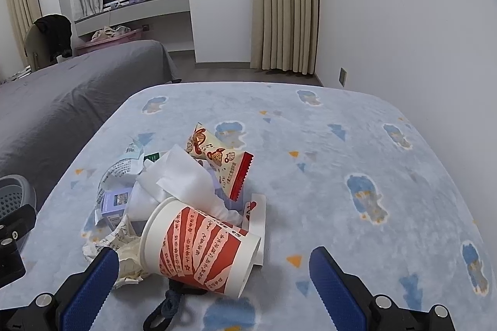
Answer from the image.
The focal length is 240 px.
The maximum extent of the red-and-white paper cup is roughly 8 cm.
Between the snack wrapper at (228, 162) and the red-and-white paper cup, the more distant from the lens is the snack wrapper.
The width of the red-and-white paper cup is 6 cm.
Straight-line distance, the snack wrapper at (228, 162) to the red-and-white paper cup at (186, 246): 9 cm.
